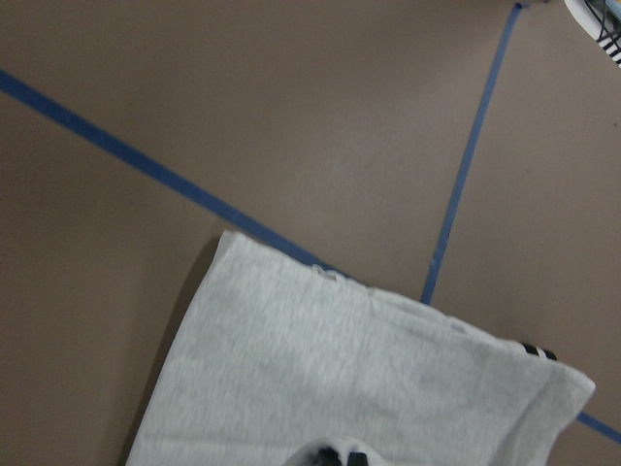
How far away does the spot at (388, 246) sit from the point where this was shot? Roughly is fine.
34 centimeters
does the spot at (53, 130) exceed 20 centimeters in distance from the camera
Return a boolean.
true
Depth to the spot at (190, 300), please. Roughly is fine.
27 centimeters
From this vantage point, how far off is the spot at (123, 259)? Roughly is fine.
26 centimeters
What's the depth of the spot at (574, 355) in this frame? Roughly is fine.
42 centimeters
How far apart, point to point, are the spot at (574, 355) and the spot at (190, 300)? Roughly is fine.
35 centimeters
